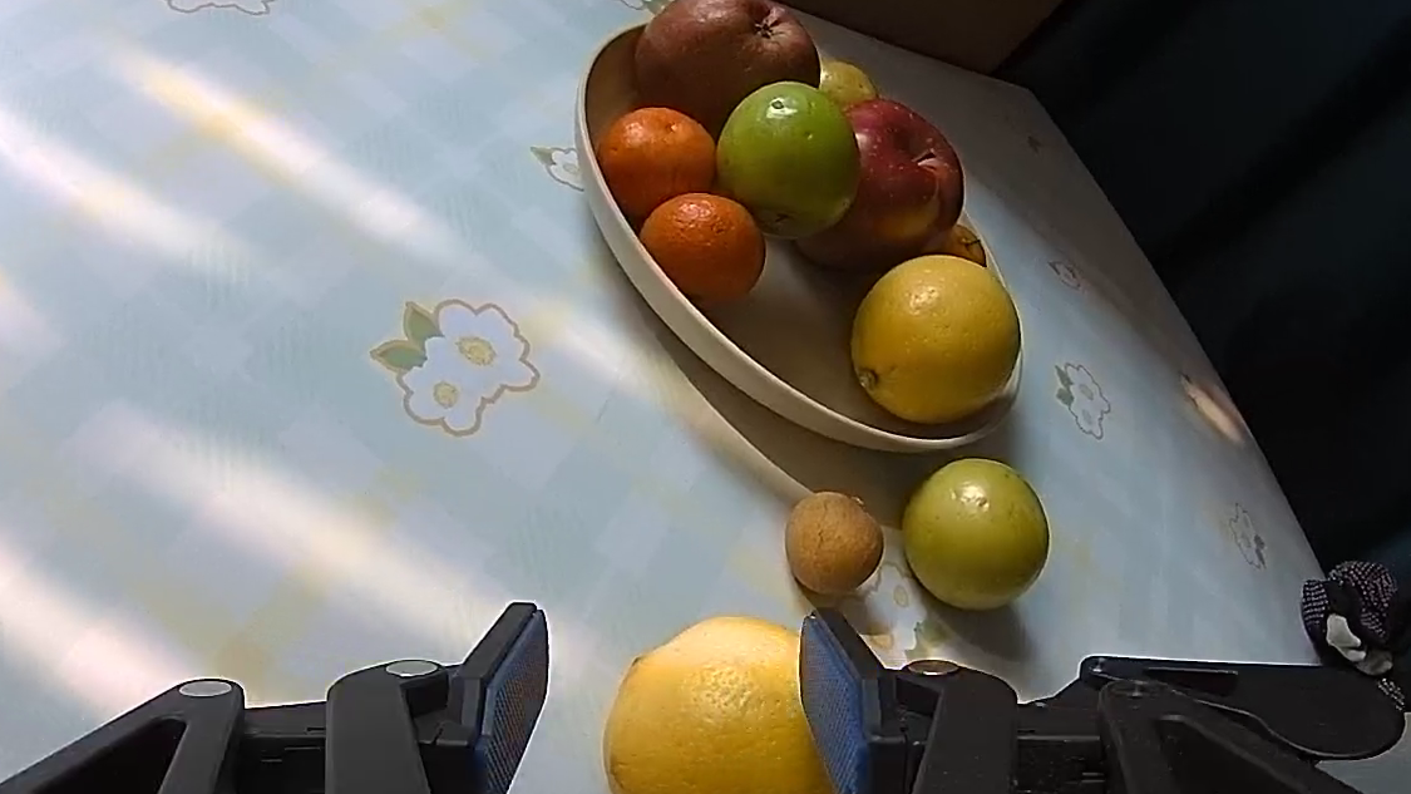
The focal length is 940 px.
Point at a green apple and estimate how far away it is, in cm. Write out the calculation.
Position in the image: (787, 158)
Opposite edges: (738, 105), (844, 212)
Span in the image = sqrt((844 - 738)**2 + (212 - 105)**2) = 151 px
Real span ~ 4.5 cm
Distance = focal length * real span / span in the image = 940 * 4.5 / 151 = 28.0 cm
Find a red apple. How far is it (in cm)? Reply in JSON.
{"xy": [912, 181], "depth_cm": 29.5}
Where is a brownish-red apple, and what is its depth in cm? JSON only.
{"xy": [718, 45], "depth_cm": 29.3}
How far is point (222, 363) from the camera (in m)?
0.202
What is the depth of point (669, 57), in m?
0.296
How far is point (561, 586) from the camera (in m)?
0.221
